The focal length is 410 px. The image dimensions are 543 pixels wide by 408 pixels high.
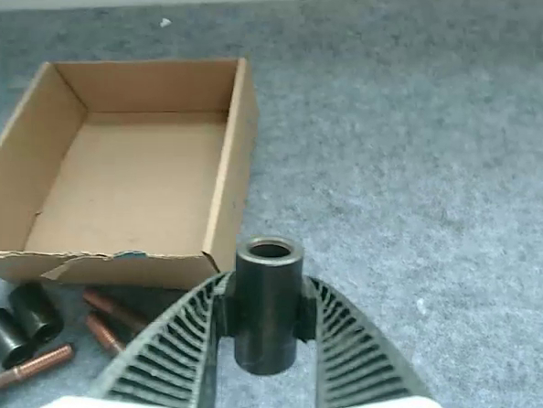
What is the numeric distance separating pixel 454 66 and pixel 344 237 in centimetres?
18.3

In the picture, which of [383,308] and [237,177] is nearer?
[383,308]

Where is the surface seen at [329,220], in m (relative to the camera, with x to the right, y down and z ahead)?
(0.038, 0.011, 0.271)

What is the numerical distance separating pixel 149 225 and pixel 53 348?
0.300 feet

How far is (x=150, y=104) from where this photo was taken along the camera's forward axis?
337 mm

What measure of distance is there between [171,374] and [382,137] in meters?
0.255

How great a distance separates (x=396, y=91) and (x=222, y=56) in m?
0.157

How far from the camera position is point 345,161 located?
295 millimetres

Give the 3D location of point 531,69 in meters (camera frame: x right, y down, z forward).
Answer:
(0.207, -0.107, 0.321)

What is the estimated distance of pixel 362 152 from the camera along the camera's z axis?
0.298 metres

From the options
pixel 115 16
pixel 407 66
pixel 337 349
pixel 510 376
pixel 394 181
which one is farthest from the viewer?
pixel 115 16

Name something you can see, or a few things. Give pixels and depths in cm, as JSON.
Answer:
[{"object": "black sleeve", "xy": [268, 333], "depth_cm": 11.2}]

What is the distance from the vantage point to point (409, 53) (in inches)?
13.68

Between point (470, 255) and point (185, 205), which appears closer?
point (470, 255)

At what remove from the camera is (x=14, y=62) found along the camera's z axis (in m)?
0.409

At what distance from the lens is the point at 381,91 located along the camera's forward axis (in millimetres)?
327

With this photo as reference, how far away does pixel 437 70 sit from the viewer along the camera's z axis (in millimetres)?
332

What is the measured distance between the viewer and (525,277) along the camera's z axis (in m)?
0.235
